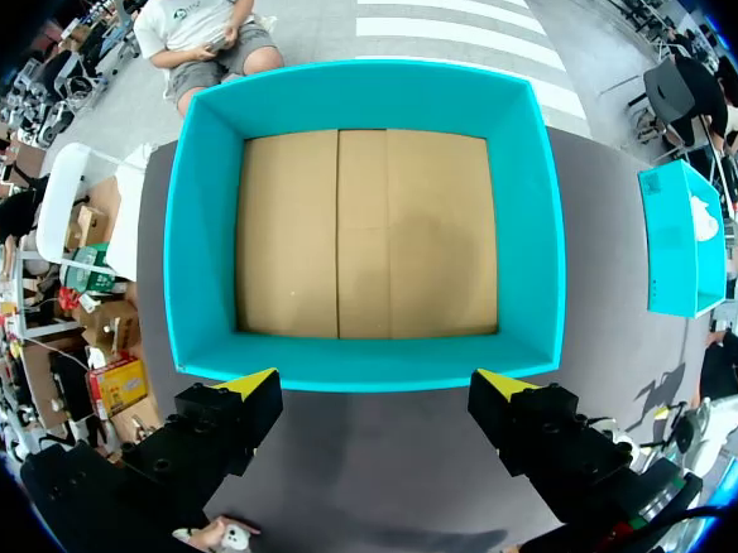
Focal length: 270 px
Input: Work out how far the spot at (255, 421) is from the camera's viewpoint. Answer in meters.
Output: 0.083 m
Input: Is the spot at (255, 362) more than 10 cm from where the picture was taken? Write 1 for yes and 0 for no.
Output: 1
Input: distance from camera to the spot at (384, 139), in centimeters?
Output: 32.9 cm
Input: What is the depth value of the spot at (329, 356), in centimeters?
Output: 26.5 cm
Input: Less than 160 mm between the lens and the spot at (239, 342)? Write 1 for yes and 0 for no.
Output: 0
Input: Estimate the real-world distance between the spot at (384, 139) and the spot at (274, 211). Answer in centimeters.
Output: 17.7 cm
